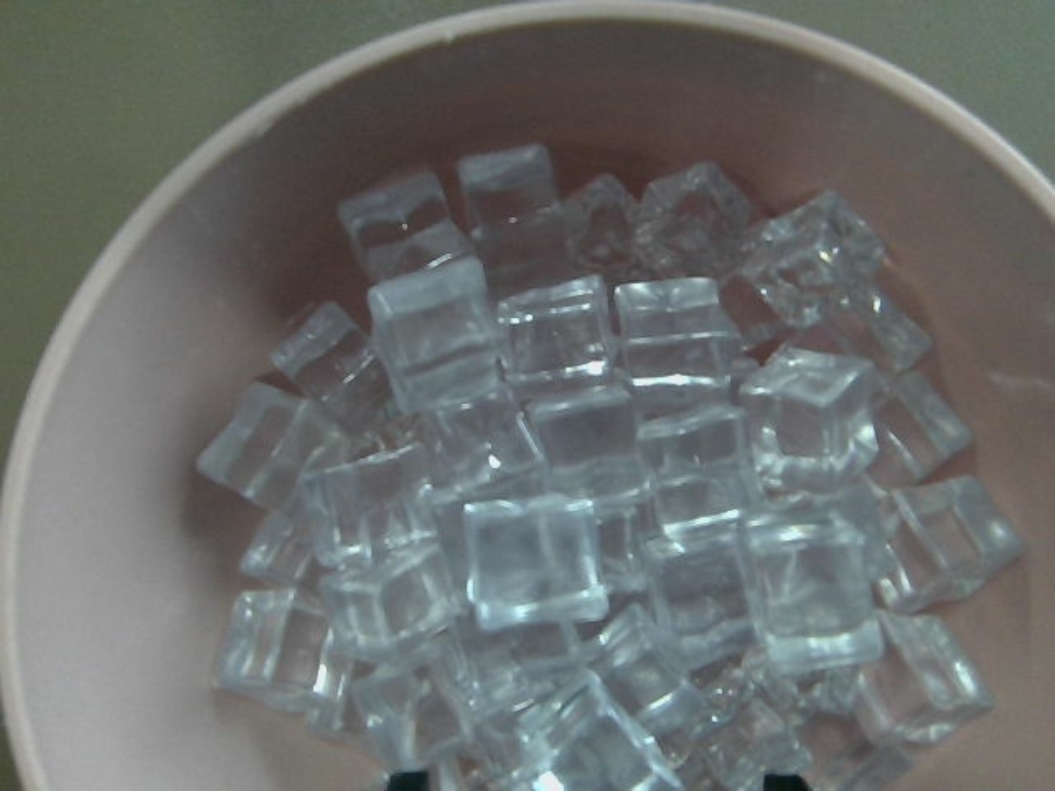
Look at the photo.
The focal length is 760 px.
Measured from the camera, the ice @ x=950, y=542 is 16 centimeters away.
